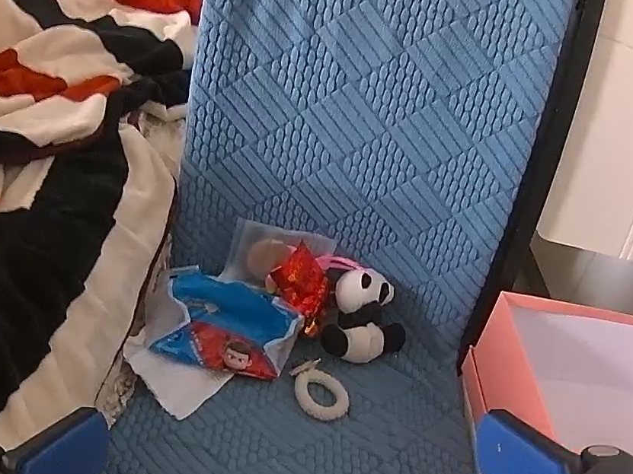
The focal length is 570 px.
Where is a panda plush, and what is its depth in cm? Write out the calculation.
Position in the image: (356, 337)
Endpoints: (355, 363), (381, 274)
Apparent span = √((381 - 355)² + (363 - 274)²) = 93 px
True span ≈ 10.0 cm
Distance = focal length × true span / apparent span = 570 × 10.0 / 93 = 61.3 cm
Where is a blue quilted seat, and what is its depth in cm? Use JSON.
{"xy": [385, 14], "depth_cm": 49.4}
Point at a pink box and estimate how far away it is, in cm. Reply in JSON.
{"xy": [584, 375], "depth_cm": 66.8}
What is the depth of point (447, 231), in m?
0.60
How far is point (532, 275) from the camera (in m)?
1.52
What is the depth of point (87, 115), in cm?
53.8
